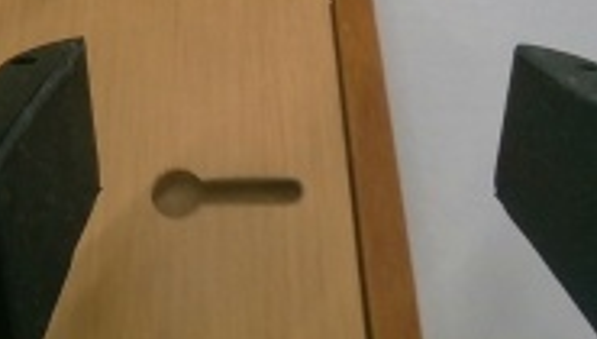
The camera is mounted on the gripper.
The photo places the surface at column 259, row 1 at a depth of 154 mm.
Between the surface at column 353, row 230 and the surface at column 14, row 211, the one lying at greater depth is the surface at column 353, row 230.
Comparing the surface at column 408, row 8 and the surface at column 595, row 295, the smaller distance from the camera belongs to the surface at column 595, row 295.
